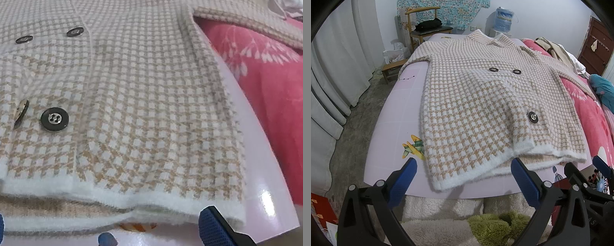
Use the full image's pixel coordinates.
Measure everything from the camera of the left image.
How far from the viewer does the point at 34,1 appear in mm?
394

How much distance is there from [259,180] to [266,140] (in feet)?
0.184

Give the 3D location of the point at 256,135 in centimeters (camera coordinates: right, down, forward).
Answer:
(11.3, 1.1, 24.1)

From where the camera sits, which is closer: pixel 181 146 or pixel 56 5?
pixel 181 146

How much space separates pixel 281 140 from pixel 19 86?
28.8 cm

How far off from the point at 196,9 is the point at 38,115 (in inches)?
12.82

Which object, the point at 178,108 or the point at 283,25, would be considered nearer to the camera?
the point at 178,108

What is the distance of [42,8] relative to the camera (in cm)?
37.0

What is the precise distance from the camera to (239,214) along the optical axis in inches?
6.75

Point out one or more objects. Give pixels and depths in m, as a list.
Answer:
- lilac mat (268,201): 0.192 m
- fuzzy checked knit coat (80,75): 0.245 m

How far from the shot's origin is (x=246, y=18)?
39.2 cm

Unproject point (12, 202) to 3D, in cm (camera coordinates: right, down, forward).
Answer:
(-10.2, 6.0, 15.2)

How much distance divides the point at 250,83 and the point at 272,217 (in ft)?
0.620

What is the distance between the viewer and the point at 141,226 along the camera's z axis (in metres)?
0.171

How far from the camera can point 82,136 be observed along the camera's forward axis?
0.198m

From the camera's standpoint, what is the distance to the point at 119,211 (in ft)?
0.551

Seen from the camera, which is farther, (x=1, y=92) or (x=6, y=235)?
(x=1, y=92)

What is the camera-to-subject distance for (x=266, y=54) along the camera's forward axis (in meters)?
0.332
